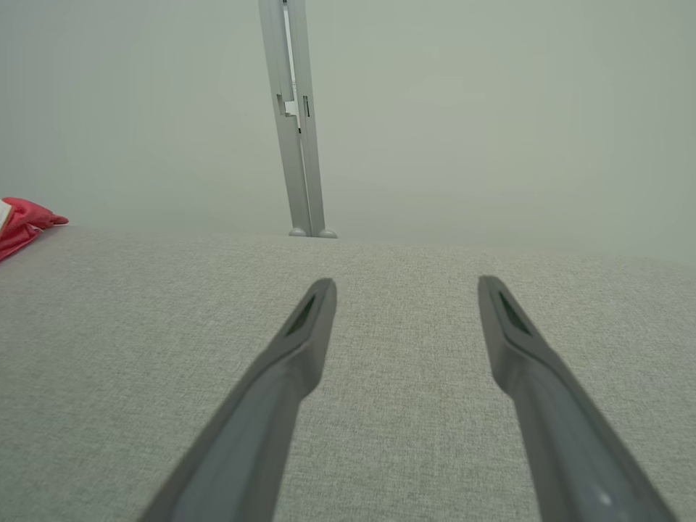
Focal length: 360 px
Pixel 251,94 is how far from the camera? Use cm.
67.5 cm from the camera.

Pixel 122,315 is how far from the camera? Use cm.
32.6 cm from the camera.

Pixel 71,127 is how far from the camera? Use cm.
79.4 cm from the camera.

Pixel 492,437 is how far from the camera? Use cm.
20.3 cm from the camera.

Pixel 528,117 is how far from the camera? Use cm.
57.8 cm from the camera.

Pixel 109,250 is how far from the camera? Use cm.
44.6 cm from the camera.

